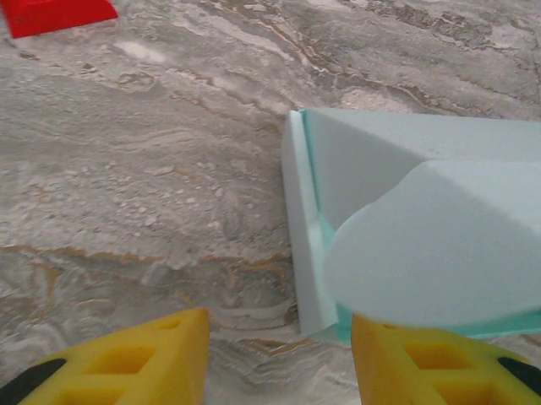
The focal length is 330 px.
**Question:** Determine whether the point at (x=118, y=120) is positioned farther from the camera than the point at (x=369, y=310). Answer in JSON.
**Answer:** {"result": true}

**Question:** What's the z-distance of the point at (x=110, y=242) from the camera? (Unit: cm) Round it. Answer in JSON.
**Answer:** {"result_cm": 16}

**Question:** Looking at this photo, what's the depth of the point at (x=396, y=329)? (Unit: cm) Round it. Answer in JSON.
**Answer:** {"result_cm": 8}

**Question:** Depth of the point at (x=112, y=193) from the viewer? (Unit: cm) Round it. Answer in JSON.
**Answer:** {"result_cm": 17}

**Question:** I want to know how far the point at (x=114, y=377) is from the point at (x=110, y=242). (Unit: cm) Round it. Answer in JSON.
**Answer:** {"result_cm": 11}

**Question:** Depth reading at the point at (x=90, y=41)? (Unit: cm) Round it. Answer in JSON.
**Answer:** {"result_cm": 21}

